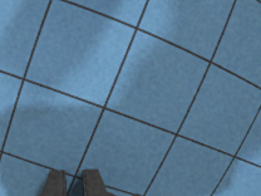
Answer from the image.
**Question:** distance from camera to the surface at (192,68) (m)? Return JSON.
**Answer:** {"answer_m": 0.137}

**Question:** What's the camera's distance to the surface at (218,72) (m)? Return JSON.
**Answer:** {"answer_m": 0.139}

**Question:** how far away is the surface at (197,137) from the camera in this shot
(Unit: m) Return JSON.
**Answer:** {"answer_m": 0.147}

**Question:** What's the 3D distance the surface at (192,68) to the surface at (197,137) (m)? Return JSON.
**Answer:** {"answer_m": 0.035}

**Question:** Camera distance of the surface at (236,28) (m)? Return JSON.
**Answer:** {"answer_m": 0.135}

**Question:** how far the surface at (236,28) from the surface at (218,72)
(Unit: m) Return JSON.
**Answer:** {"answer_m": 0.023}

